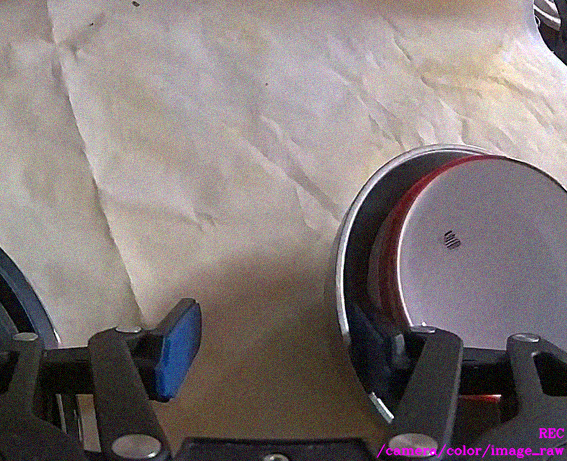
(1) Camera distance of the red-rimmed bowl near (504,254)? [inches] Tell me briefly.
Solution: Estimated at 6.7 inches.
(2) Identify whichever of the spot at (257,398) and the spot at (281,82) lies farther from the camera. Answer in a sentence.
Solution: The spot at (281,82) is further away.
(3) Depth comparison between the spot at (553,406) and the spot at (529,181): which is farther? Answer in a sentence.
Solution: The spot at (529,181) is farther.
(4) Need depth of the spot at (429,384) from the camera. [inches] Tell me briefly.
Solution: 3.2 inches from the camera.
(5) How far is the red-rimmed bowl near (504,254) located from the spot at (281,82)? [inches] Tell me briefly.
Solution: About 5.6 inches.
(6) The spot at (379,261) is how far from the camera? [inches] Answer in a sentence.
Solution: The camera is 5.7 inches from the spot at (379,261).
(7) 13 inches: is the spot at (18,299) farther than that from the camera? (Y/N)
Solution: N
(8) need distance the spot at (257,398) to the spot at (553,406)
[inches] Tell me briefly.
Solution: Somewhere around 4.9 inches.
